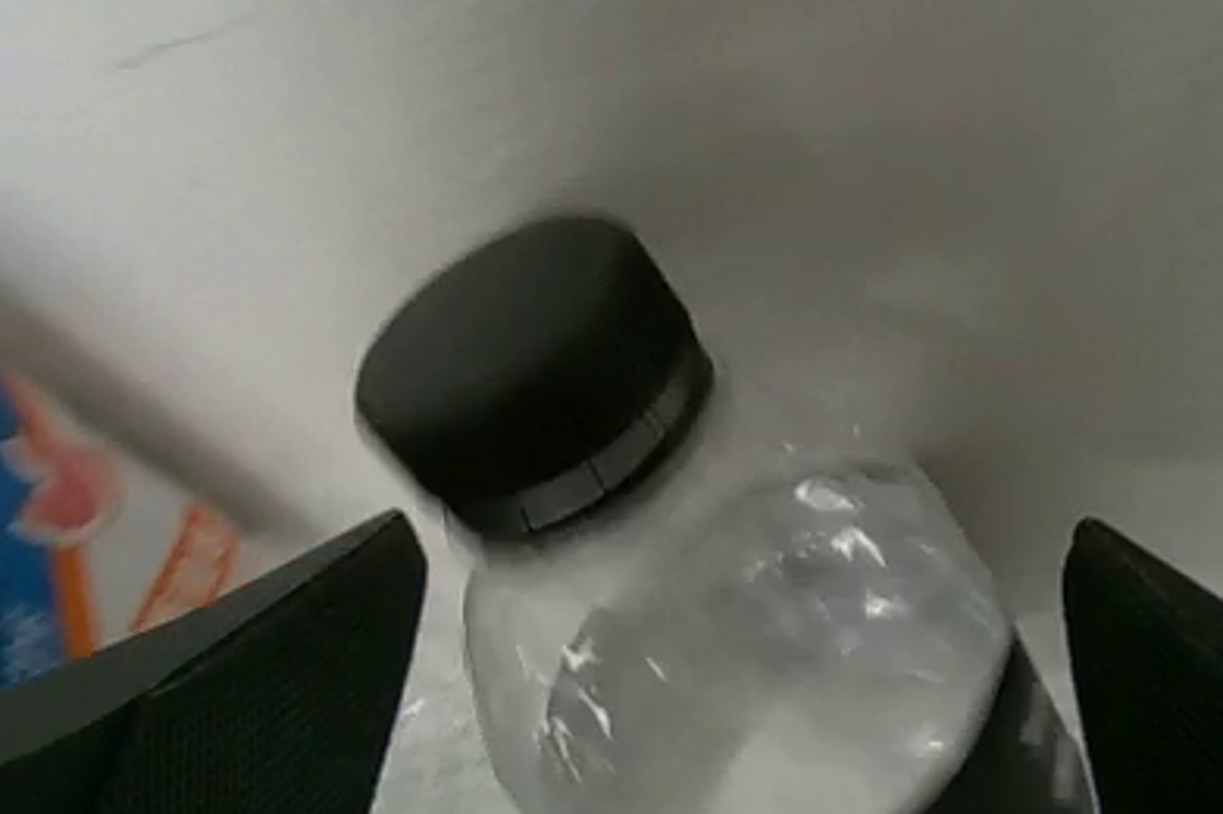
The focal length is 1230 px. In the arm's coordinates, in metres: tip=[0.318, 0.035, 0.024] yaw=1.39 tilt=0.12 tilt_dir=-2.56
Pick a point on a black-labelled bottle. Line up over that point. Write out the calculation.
Black-labelled bottle: at (767, 709)
Where the gripper would land: (740, 537)
Gap right in the image ≈ 0.006 m
Gap up in the image ≈ 0.016 m (measured parallel to the ground, though from here the point appears below the landing spot)
Image right, in the arm's axes = (cos(yaw), sin(yaw)) = (cos(1.39), sin(1.39)) = (0.180, 0.984)
Image up, in the arm's axes = (-sin(yaw), cos(yaw)) = (-0.984, 0.180)
Move = gap right × image right + gap up × image up = 0.006 × (0.180, 0.984) + 0.016 × (-0.984, 0.180) = (-0.015, 0.009) m
Goal = tip + move = (0.318, 0.035) + (-0.015, 0.009) = (0.303, 0.044) m
Distance to move = √((-0.015)² + 0.009²) = 0.017 m
Lined up already (within 0.02 m)? 0.017 < 0.02, so yes
